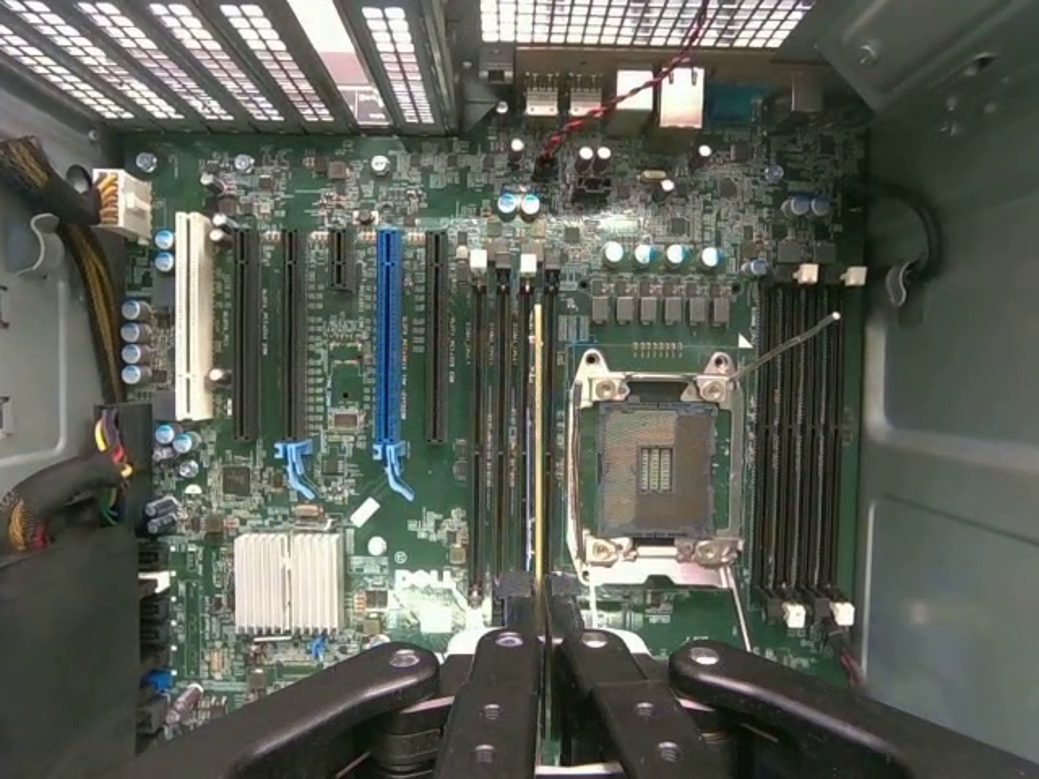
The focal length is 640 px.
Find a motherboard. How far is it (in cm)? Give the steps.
Position in the image: (434, 365)
Endpoints: (157, 435), (858, 407)
Span in pixels = sqrt((858 - 157)^2 + (435 - 407)^2) = 702 px
True span ≈ 30.3 cm
Distance from the camera = focal length * true span / span in pixels = 640 * 30.3 / 702 = 27.6 cm
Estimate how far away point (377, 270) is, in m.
0.271
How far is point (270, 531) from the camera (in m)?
0.279
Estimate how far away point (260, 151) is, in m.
0.273
